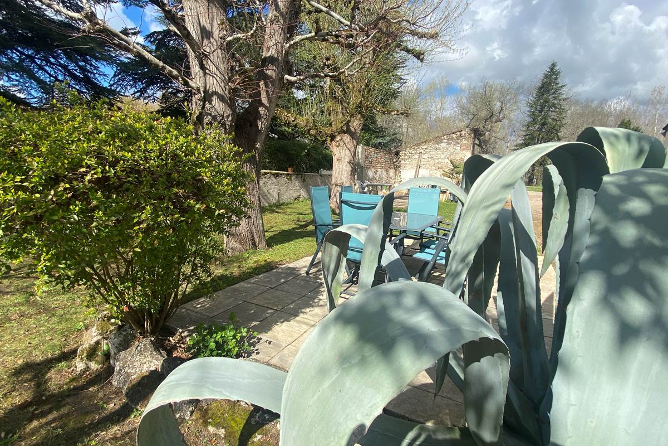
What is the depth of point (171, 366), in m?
2.090
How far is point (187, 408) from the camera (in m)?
1.842
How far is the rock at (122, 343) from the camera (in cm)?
243.2
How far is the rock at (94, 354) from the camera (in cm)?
242.4
